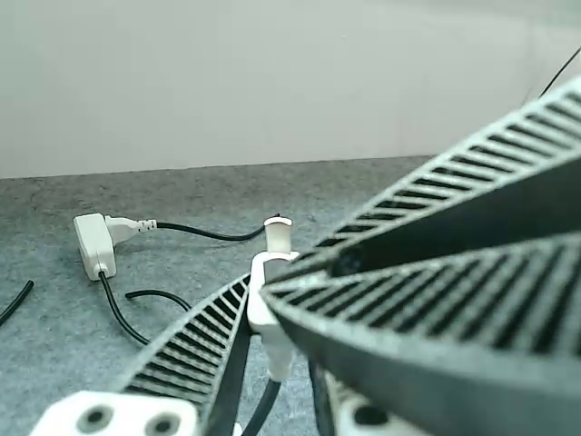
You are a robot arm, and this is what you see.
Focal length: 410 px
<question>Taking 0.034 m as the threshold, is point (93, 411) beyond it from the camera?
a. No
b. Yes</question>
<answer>b. Yes</answer>
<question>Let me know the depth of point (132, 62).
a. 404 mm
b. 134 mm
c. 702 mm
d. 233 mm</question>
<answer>a. 404 mm</answer>
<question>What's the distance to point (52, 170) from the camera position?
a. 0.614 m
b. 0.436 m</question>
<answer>b. 0.436 m</answer>
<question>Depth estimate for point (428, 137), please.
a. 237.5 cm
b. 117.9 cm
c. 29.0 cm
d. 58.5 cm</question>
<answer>d. 58.5 cm</answer>
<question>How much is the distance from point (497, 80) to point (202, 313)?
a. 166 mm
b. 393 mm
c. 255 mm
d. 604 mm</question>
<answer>d. 604 mm</answer>
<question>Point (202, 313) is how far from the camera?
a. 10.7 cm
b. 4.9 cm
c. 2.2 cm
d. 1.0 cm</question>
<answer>a. 10.7 cm</answer>
